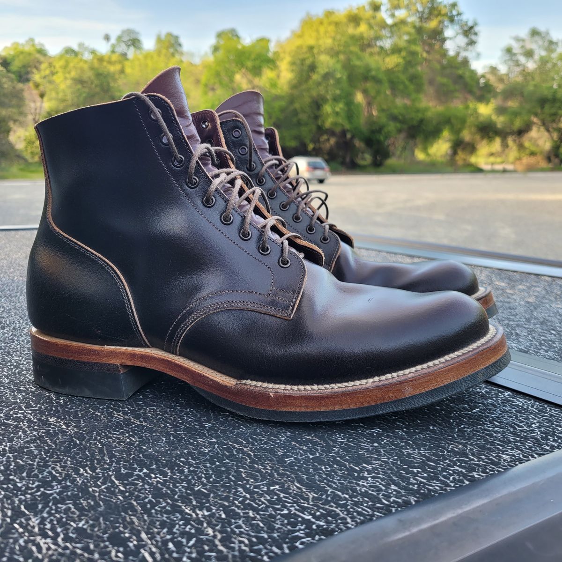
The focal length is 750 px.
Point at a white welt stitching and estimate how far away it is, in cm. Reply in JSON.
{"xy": [373, 378], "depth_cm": 43.7}
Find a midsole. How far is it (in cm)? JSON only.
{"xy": [287, 392], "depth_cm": 44.1}
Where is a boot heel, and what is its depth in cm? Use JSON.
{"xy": [89, 377], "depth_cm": 48.3}
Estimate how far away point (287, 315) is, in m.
0.456
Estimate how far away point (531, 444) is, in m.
0.418
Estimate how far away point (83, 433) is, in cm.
43.6
